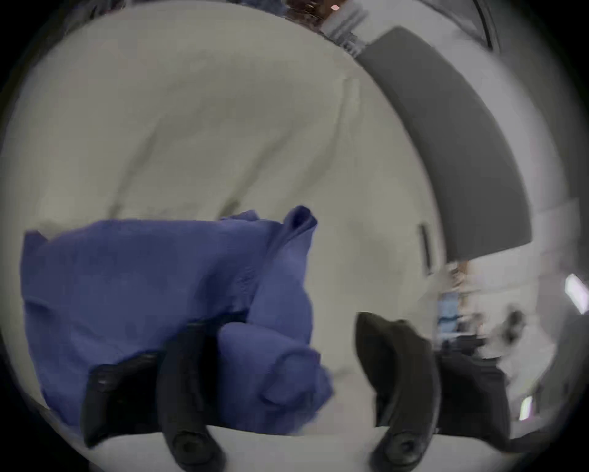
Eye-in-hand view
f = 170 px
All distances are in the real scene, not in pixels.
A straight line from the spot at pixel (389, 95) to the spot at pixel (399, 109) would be 4.9 inches long.
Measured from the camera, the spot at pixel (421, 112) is 22.9 inches away.
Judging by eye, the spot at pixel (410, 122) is 25.6 inches from the camera.
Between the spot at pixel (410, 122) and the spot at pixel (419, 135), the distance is 3.6 inches.
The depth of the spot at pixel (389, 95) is 27.3 inches.
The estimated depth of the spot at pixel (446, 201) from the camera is 23.4 inches.
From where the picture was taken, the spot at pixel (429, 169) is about 25.3 inches away.
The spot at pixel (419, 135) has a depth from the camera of 25.0 inches.
